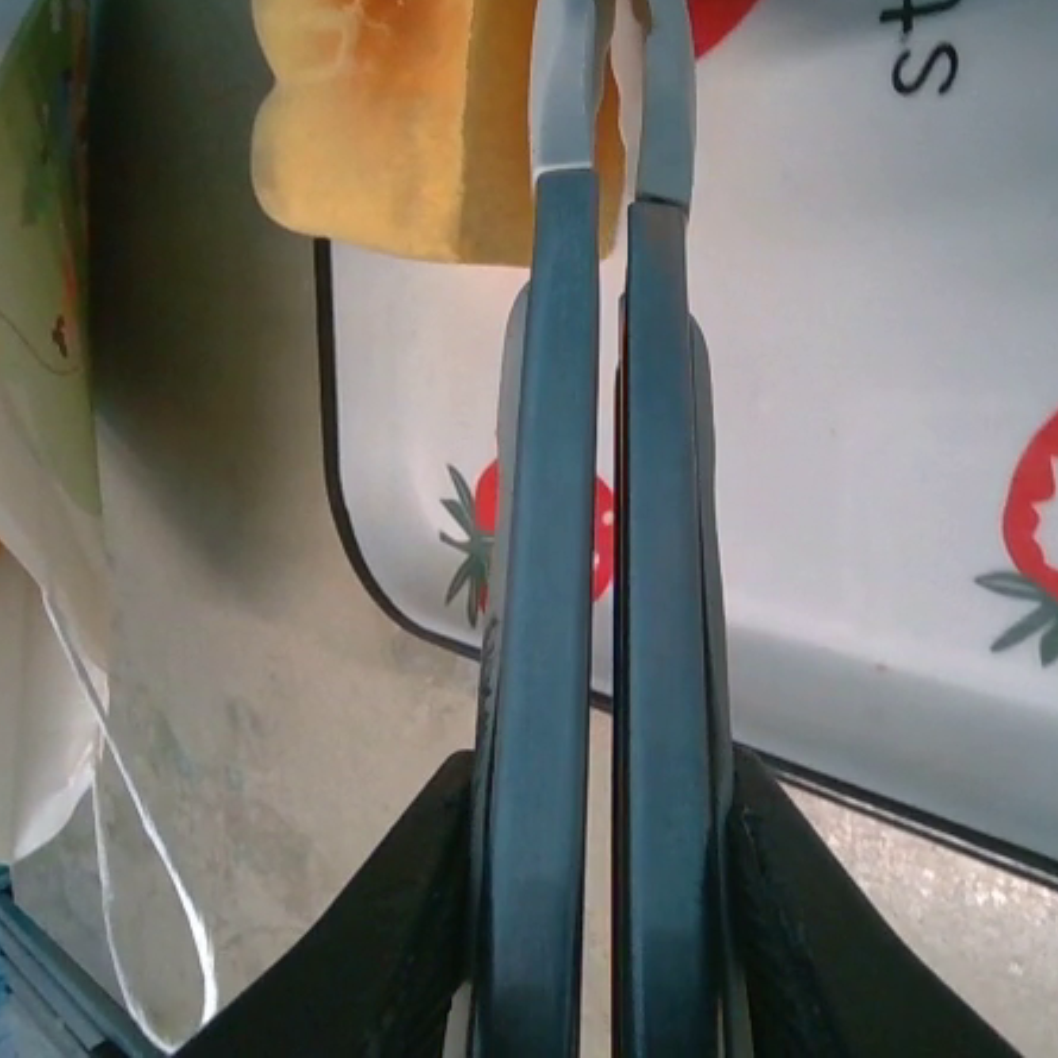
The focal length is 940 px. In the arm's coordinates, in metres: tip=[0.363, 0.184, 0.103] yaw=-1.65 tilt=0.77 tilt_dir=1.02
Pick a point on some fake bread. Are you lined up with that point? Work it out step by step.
Fake bread: pixel (391, 17)
Where the gripper would land if it went straight down: (951, 601)
Gap right in the image: about -0.085 m
Gap up in the image: about 0.103 m
Image right, in the arm's axes = (cos(yaw), sin(yaw)) = (cos(-1.65), sin(-1.65)) = (-0.079, -0.997)
Image up, in the arm's axes = (-sin(yaw), cos(yaw)) = (0.997, -0.079)
Move = gap right * image right + gap up * image up = -0.085 * (-0.079, -0.997) + 0.103 * (0.997, -0.079) = (0.109, 0.077) m
Goal = tip + move = (0.363, 0.184) + (0.109, 0.077) = (0.472, 0.261) m
Length of the move = sqrt(0.109^2 + 0.077^2) = 0.133 m
Lined up (within 0.02 m)? 0.133 >= 0.02, so no
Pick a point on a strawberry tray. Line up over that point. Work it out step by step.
Strawberry tray: pixel (1021, 224)
Where the gripper would land if it went straight down: (951, 601)
Gap right in the image: about 0.008 m
Gap up in the image: about 0.063 m
Image right, in the arm's axes = (cos(yaw), sin(yaw)) = (cos(-1.65), sin(-1.65)) = (-0.079, -0.997)
Image up, in the arm's axes = (-sin(yaw), cos(yaw)) = (0.997, -0.079)
Move = gap right * image right + gap up * image up = 0.008 * (-0.079, -0.997) + 0.063 * (0.997, -0.079) = (0.062, -0.013) m
Goal = tip + move = (0.363, 0.184) + (0.062, -0.013) = (0.425, 0.171) m
Length of the move = sqrt(0.062^2 + (-0.013)^2) = 0.063 m
Lined up to begin with (within 0.02 m)? 0.063 >= 0.02, so no
